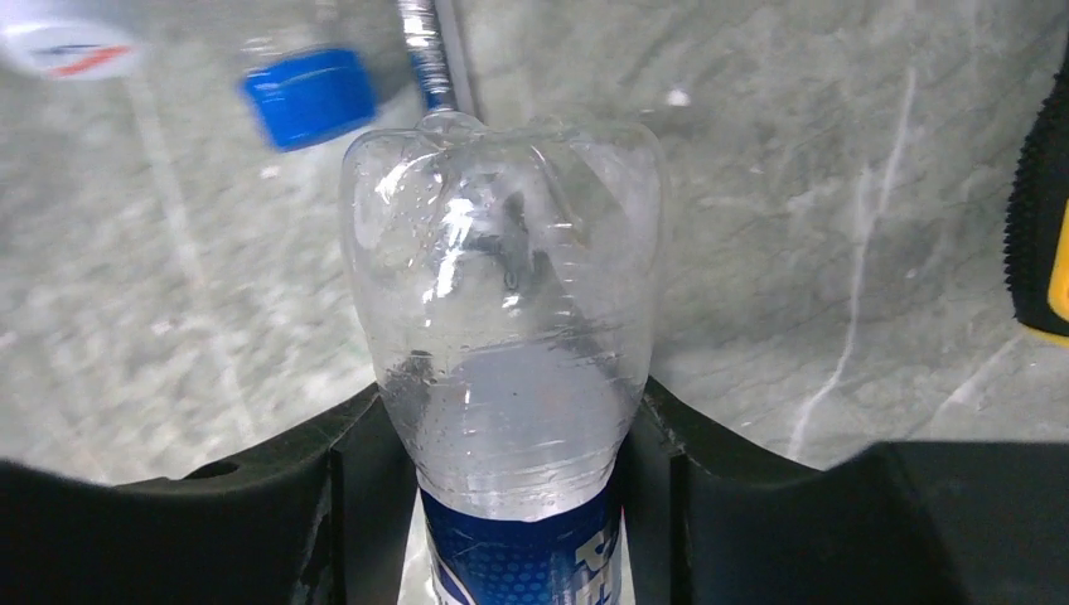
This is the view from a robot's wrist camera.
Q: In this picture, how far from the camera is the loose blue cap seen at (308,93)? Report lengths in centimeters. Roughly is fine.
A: around 13 cm
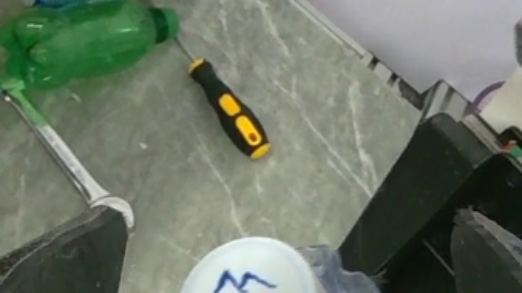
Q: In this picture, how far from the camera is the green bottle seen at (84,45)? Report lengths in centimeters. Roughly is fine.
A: around 50 cm
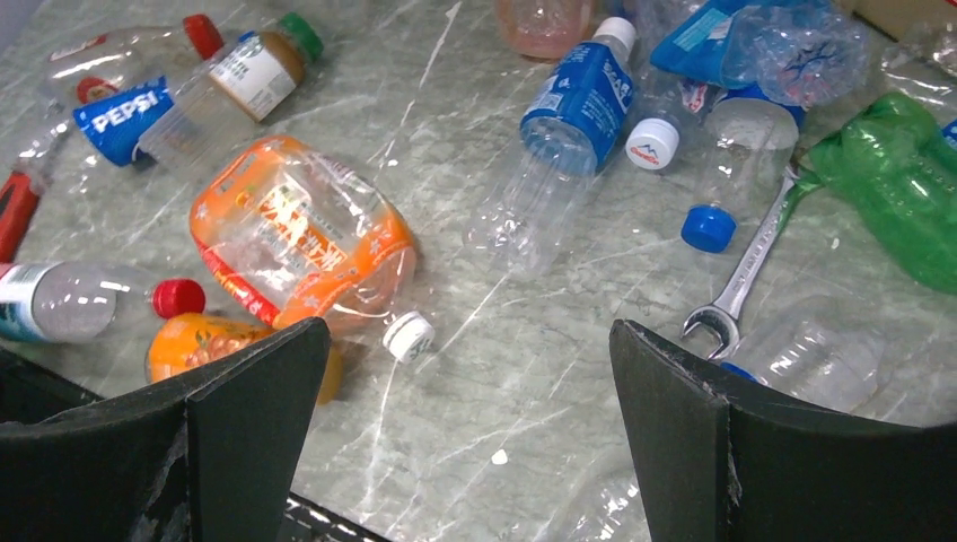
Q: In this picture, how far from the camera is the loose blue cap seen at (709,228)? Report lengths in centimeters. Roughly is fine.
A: around 31 cm
